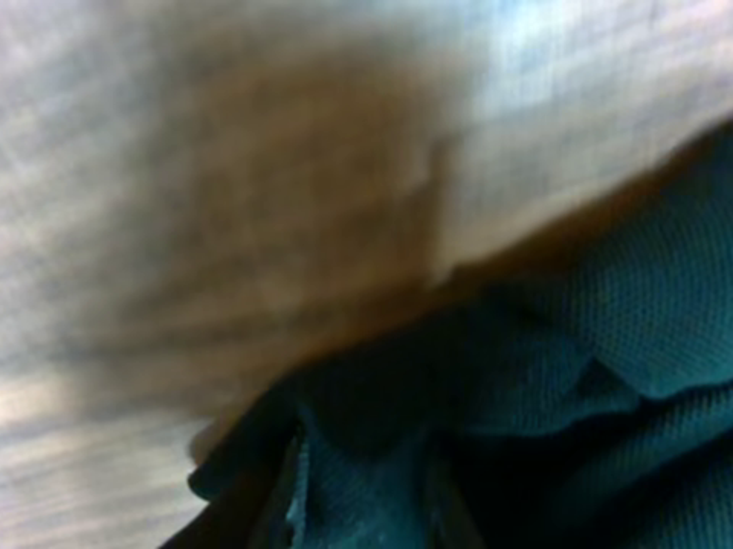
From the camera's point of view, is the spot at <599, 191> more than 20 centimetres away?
No

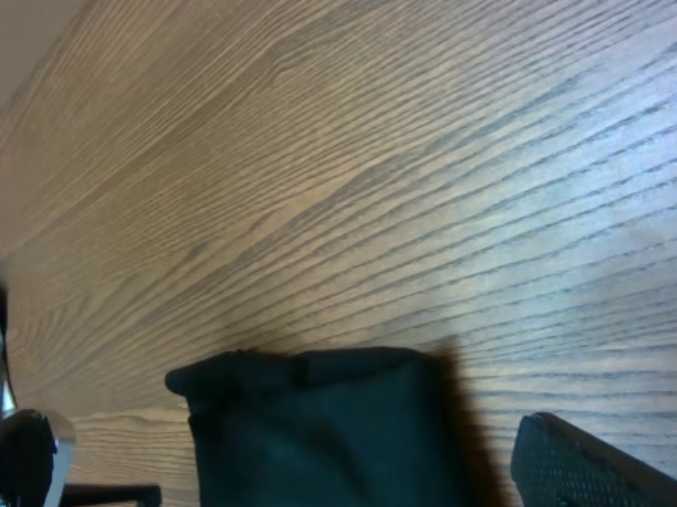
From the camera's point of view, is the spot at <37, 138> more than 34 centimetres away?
Yes

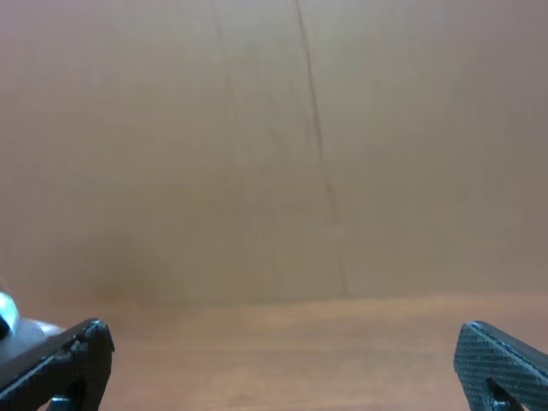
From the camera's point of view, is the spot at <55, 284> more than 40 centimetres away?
Yes

